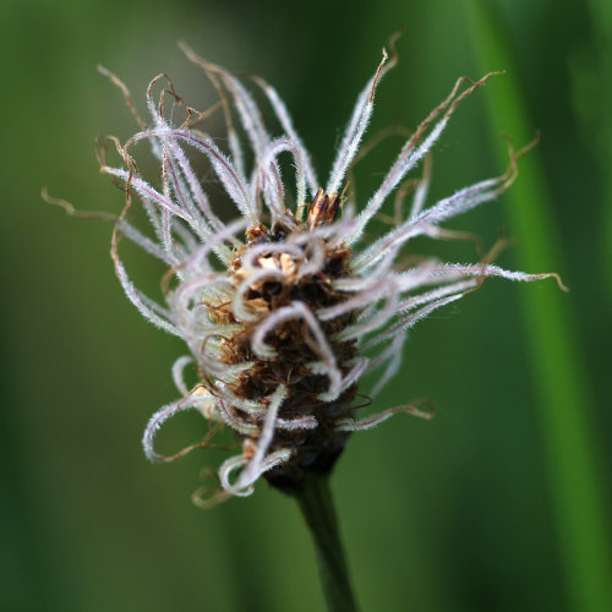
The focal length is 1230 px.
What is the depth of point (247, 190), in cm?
4.9
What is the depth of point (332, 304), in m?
0.045
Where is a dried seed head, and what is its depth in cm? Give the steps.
Position in the image: (288, 277)
Opposite edges: (273, 89), (277, 486)
Span in pixels = √((277 - 273)² + (486 - 89)²) = 397 px
Physical span ≈ 1.5 cm
Distance = focal length · physical span / span in pixels = 1230 · 1.5 / 397 = 4.6 cm
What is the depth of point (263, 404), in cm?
4.6
